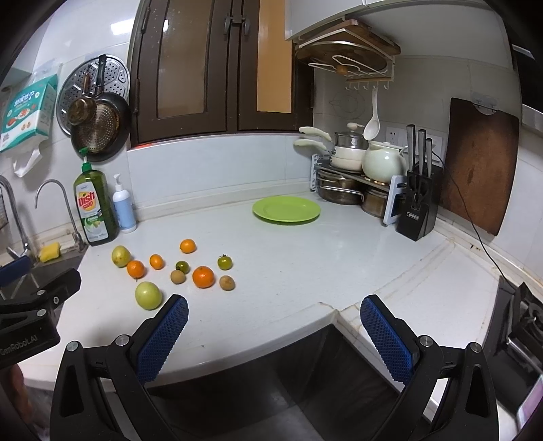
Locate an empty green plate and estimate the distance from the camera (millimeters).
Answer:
(285, 210), 698 millimeters

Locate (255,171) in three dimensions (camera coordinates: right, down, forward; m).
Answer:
(-0.075, -0.238, 0.777)

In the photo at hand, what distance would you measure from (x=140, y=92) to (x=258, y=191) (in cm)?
60.5

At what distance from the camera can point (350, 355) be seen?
331mm

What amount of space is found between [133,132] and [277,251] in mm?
639

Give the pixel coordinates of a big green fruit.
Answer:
(147, 295)

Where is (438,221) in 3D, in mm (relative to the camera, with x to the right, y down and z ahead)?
(592, -43, 584)

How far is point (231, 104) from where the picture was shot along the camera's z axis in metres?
0.673

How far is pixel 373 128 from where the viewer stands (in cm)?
64.4

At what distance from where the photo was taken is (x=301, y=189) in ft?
2.943

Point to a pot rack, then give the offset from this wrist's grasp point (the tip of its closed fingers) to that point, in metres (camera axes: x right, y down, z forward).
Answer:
(353, 175), offset (0.275, -0.238, 0.548)

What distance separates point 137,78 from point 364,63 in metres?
0.771

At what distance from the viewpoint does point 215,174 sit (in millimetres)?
708

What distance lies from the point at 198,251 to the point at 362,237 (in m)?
0.436

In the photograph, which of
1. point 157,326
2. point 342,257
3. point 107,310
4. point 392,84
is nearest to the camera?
point 157,326

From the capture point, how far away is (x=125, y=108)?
1.414 ft

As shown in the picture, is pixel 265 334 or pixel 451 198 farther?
pixel 451 198

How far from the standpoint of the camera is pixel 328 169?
2.509 ft

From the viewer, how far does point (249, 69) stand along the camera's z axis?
626 millimetres

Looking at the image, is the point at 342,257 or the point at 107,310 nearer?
the point at 107,310
